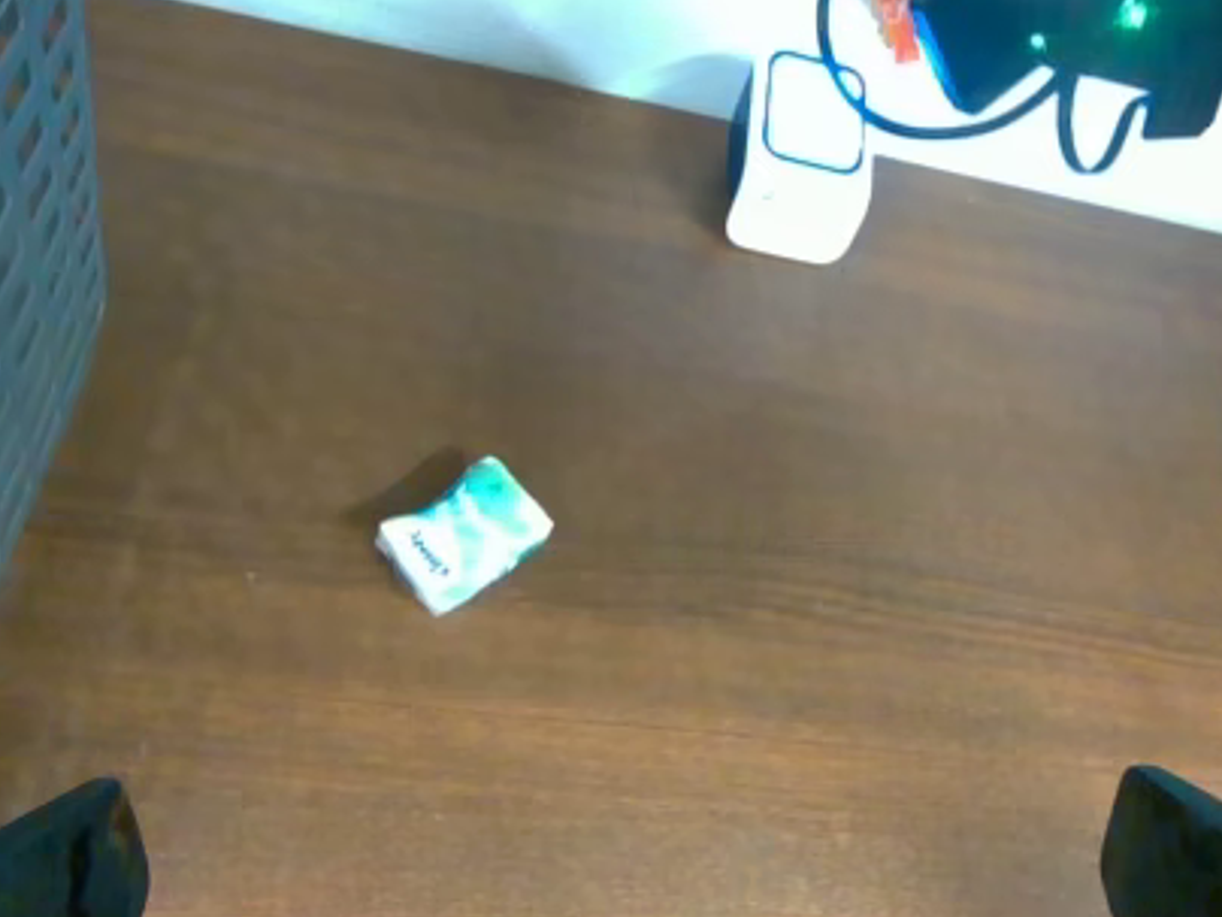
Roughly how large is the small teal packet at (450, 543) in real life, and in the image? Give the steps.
Real size ≈ 7.4 cm
Endpoints: (402, 577), (524, 493)
Size in the image = √((524 - 402)² + (577 - 493)²) = 148 px
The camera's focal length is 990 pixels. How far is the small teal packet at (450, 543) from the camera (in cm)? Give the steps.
Depth = focal length × real size / size in the image = 990 × 7.4 / 148 = 49.5 cm
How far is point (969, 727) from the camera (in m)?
0.543
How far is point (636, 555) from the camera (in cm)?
54.4
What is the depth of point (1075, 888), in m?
0.510
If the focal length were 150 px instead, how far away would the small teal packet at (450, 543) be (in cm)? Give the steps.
Depth = focal length × real size / size in the image = 150 × 7.4 / 148 = 7.5 cm
